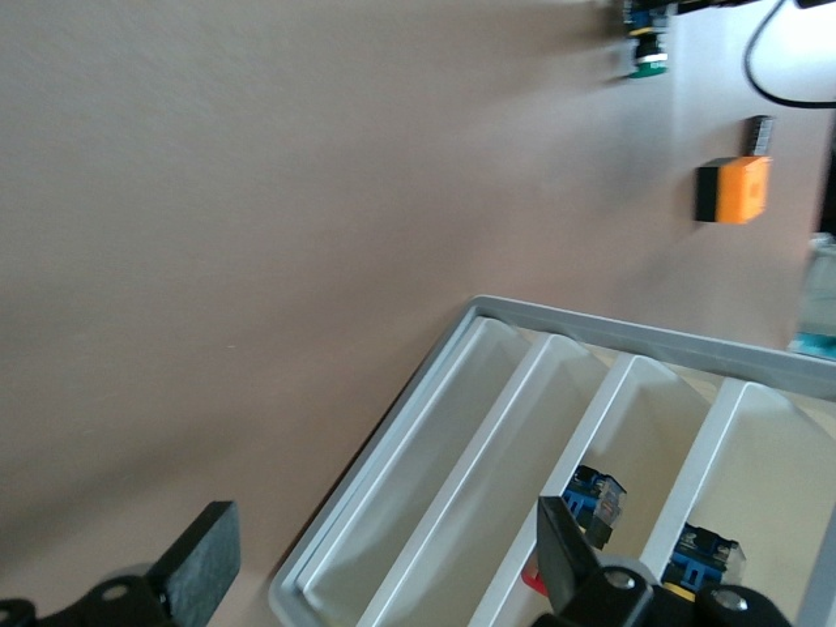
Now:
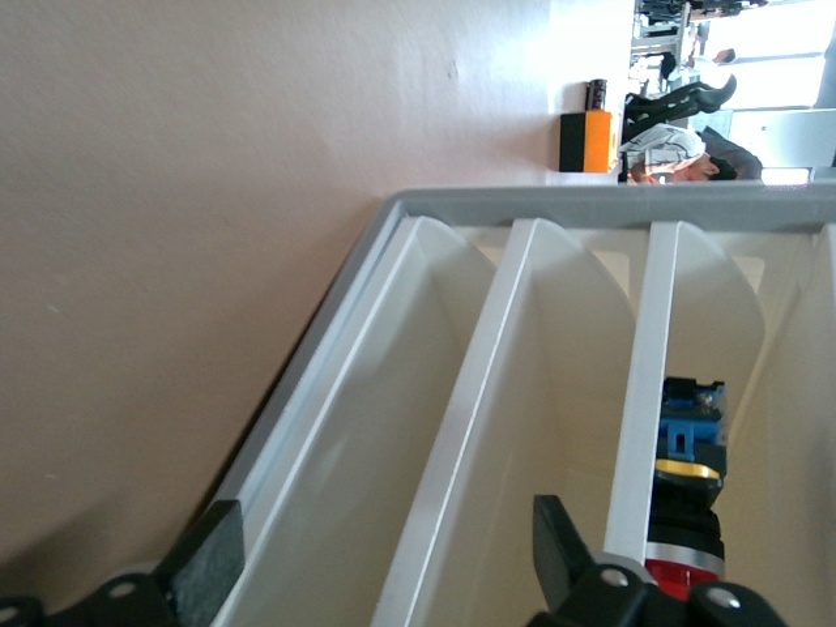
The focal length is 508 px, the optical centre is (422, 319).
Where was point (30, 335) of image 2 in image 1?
[270, 406]
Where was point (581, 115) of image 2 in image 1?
[716, 169]
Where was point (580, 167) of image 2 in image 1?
[713, 218]
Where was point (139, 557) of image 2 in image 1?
[310, 502]
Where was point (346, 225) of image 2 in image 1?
[438, 325]
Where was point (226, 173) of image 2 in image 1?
[358, 318]
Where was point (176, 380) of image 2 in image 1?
[330, 422]
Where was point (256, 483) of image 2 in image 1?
[367, 477]
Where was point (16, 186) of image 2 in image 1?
[267, 349]
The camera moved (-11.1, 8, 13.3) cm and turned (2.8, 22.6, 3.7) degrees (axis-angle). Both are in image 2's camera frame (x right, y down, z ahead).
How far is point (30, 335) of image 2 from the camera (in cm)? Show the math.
In image 1: (270, 406)
Lens distortion: small
Corrected for the turn = (270, 406) rotated by (-2.8, -22.6, -3.7) degrees = (12, 476)
Shift in y = 476 − 335 = 141 px
Pixels from centre = 476 − 319 = 157 px
Depth = (focal length × move down − pixels from centre × move ahead) ÷ shift = (508 × 8 − 157 × 13.3) ÷ 141 = (4064 − 2088.1) ÷ 141 = 1975.9 ÷ 141 = 14.0 cm
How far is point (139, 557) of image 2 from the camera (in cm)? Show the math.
In image 1: (310, 502)
Lens distortion: small
Corrected for the turn = (310, 502) rotated by (-2.8, -22.6, -3.7) degrees = (77, 585)
Shift in x = 77 − 139 = -62 px
Pixels from centre = 77 − 422 = -345 px
Depth = (focal length × move right − pixels from centre × move ahead) ÷ shift = (508 × (-11.1) − (-345) × 13.3) ÷ (-62) = (-5638.8 − (-4588.5)) ÷ (-62) = -1050.3 ÷ (-62) = 16.9 cm
